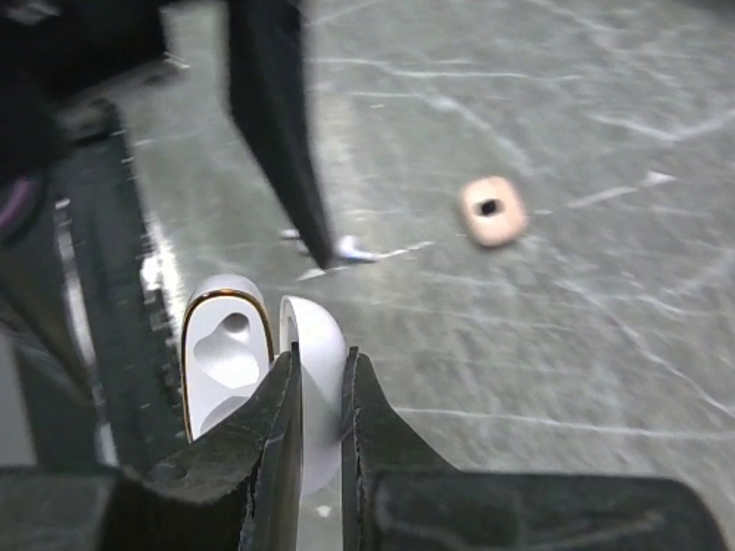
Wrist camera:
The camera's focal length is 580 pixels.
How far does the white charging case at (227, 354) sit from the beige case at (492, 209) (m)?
0.348 m
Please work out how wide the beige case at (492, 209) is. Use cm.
4.7 cm
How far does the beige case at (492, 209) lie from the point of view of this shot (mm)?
455 mm
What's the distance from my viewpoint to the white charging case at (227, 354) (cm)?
15.0 cm
